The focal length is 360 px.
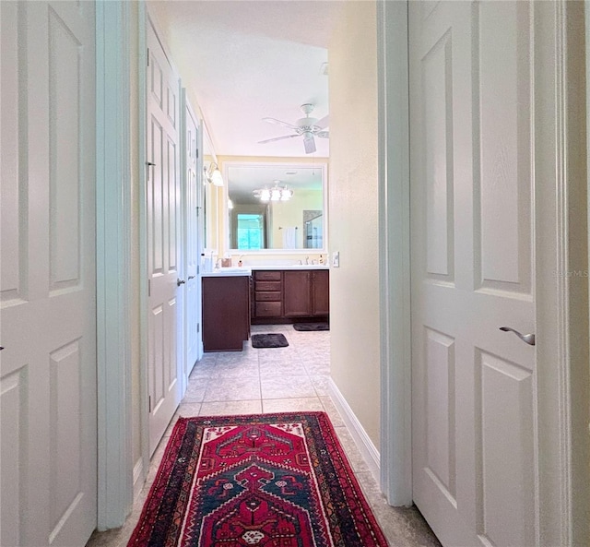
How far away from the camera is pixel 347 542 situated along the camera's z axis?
122cm

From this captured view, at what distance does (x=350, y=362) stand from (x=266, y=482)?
2.43 feet

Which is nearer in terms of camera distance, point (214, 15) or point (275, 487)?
point (275, 487)

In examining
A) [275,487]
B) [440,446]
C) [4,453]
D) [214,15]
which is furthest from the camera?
[214,15]

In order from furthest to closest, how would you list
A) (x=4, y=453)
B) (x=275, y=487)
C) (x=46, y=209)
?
(x=275, y=487), (x=46, y=209), (x=4, y=453)

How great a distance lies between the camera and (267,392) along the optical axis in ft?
8.59

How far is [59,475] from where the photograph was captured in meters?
1.05

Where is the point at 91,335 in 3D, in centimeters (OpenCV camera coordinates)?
(-71, 22, 127)

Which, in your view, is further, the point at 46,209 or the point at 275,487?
the point at 275,487

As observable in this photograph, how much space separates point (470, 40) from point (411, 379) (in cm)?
114

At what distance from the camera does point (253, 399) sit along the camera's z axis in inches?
97.4

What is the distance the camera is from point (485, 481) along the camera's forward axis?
983 millimetres

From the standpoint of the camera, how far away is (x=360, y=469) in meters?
1.65

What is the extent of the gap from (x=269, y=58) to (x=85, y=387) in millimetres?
2555

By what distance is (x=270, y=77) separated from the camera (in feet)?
9.96

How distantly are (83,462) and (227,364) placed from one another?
2.12 meters

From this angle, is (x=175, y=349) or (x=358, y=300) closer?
(x=358, y=300)

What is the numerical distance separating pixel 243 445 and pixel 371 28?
207 centimetres

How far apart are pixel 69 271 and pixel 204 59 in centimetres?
226

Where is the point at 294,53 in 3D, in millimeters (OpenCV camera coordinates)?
(-3, -1614, 2662)

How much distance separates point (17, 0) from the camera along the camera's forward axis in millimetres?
858

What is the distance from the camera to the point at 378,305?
5.02ft

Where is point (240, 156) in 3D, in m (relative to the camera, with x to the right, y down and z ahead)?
(-0.83, -1.78, 5.50)
